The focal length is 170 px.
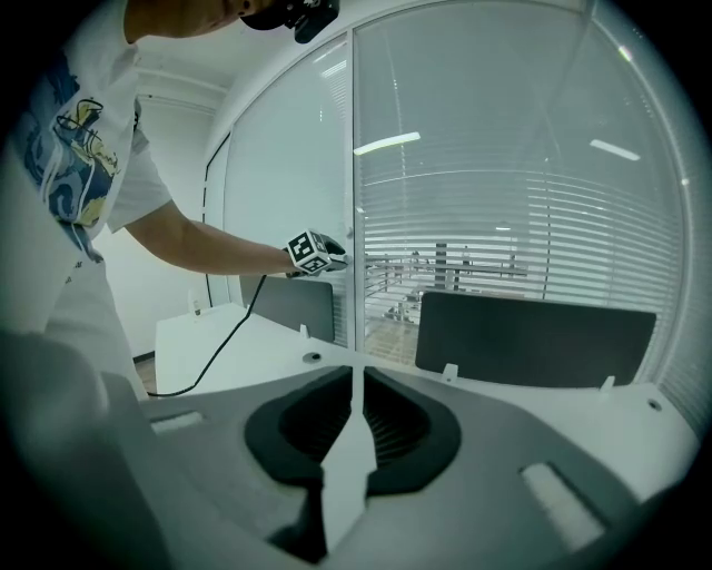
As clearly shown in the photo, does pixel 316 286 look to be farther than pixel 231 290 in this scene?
No

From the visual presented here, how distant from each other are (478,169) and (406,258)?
30.8 cm

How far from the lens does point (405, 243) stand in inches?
17.95

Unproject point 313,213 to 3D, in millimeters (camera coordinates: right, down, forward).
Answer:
(-165, -267, 603)

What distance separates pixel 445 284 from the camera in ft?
1.358

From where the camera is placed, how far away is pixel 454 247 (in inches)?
15.38

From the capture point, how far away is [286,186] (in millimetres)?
662

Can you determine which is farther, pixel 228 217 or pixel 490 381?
pixel 228 217

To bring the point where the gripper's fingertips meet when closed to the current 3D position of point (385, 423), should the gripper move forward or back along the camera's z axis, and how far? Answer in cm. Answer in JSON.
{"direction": "back", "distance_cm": 2.9}

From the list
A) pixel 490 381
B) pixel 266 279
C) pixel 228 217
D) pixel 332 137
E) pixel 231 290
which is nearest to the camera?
pixel 490 381

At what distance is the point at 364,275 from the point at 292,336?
16.60 inches

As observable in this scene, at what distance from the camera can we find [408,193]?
427 millimetres

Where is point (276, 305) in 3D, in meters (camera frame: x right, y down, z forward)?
(-0.394, 0.110, 0.779)

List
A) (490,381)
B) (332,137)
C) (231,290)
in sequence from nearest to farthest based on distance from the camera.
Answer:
(490,381) < (332,137) < (231,290)

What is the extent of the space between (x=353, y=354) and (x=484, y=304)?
1.413ft

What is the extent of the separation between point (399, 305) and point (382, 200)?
31.7 centimetres

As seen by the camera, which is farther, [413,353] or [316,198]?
[316,198]

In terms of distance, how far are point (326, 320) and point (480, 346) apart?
0.496 metres

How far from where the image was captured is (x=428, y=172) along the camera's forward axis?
388 mm

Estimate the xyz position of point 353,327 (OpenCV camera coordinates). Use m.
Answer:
(-0.012, 0.157, 0.581)

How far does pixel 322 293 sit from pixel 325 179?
0.417 metres

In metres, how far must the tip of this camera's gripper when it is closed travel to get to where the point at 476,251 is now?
0.420

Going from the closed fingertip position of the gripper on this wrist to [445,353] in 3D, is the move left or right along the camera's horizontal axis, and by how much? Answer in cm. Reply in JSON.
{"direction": "right", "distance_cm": 24.7}

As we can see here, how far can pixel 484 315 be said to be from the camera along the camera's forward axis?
344 millimetres

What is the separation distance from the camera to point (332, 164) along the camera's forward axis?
528 mm

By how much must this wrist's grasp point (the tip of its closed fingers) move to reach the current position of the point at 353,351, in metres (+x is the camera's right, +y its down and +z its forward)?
(-0.005, 0.191, 0.474)

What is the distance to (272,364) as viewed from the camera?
497 mm
